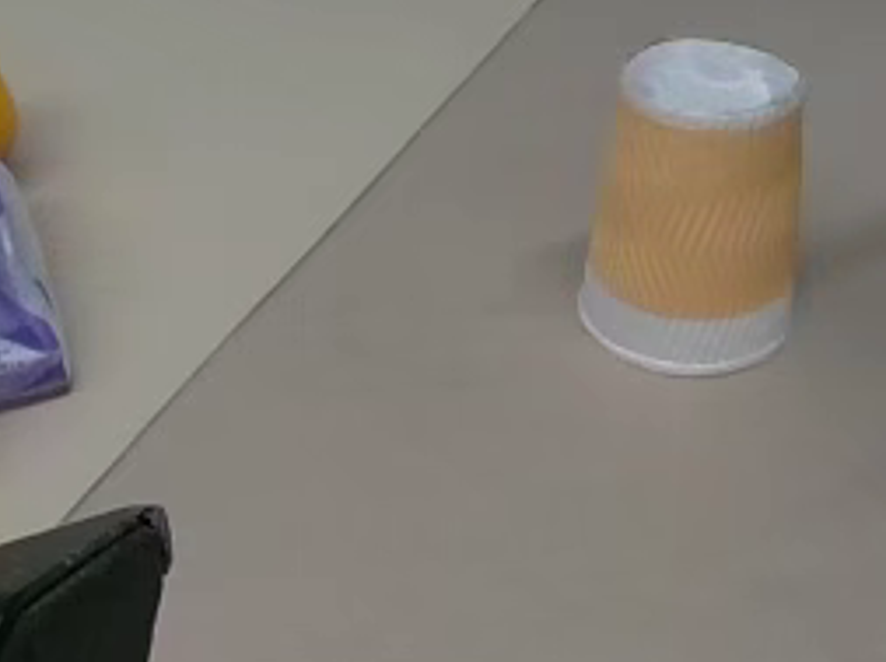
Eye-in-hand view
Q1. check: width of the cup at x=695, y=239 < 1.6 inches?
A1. No.

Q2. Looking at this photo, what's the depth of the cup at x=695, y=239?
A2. Approximately 16.3 inches.

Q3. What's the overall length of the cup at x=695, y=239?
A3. Approximately 4.0 inches.

